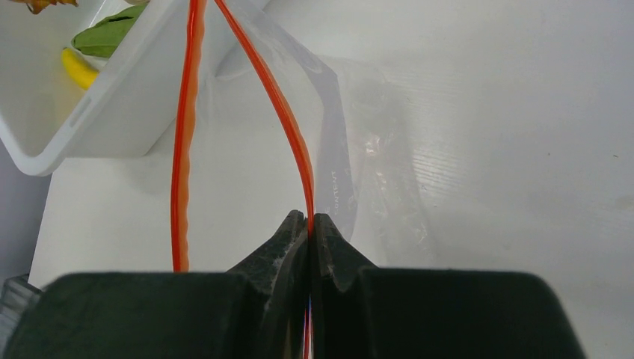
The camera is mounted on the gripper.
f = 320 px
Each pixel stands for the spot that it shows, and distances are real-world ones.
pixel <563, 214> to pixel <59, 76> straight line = 0.703m
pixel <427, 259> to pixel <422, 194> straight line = 0.069m
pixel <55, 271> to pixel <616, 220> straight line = 0.761m
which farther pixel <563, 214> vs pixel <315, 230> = pixel <563, 214>
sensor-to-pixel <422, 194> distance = 0.346m
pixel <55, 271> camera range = 0.538m
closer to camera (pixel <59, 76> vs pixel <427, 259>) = pixel <427, 259>
